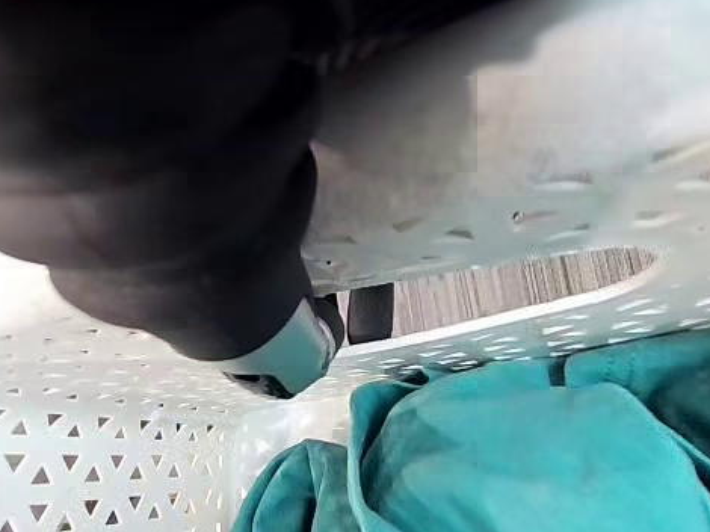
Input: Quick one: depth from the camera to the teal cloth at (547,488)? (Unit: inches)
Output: 4.8
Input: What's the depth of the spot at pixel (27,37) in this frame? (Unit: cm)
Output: 3.7
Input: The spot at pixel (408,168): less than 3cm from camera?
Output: no
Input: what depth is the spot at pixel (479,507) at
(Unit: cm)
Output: 12.8
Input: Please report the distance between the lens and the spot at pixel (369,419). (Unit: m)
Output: 0.185
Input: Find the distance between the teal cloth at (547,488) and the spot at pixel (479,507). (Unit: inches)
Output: 0.8
